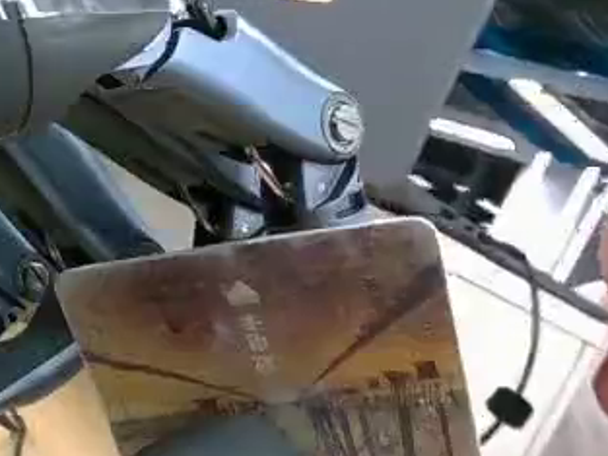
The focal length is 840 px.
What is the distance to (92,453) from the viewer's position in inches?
24.36

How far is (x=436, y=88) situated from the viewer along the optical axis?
469mm

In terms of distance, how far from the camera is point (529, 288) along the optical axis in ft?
1.690

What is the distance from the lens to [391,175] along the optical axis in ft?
1.538
